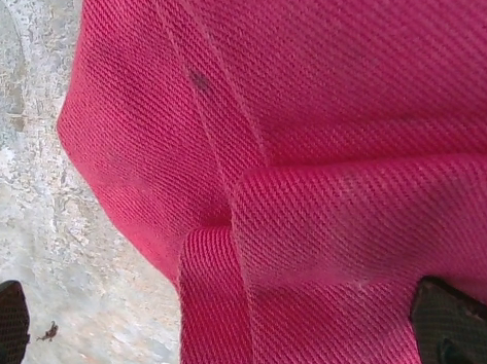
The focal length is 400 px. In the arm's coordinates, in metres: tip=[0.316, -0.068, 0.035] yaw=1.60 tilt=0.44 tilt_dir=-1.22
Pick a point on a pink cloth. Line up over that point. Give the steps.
Pink cloth: at (302, 117)
Spot straight below the gripper: (219, 301)
Offset right in the picture ≈ 0.010 m
Offset up in the picture ≈ 0.040 m
Picture right, in the arm's axes = (cos(yaw), sin(yaw)) = (cos(1.60), sin(1.60)) = (-0.029, 1.000)
Picture up, in the arm's axes = (-sin(yaw), cos(yaw)) = (-1.000, -0.029)
Move = offset right × picture right + offset up × picture up = 0.010 × (-0.029, 1.000) + 0.040 × (-1.000, -0.029) = (-0.040, 0.009) m
Target = tip + move = (0.316, -0.068) + (-0.040, 0.009) = (0.276, -0.059) m
Length of the move = √((-0.040)² + 0.009²) = 0.041 m
Lined up before the move (within 0.02 m)? 0.041 ≥ 0.02, so no
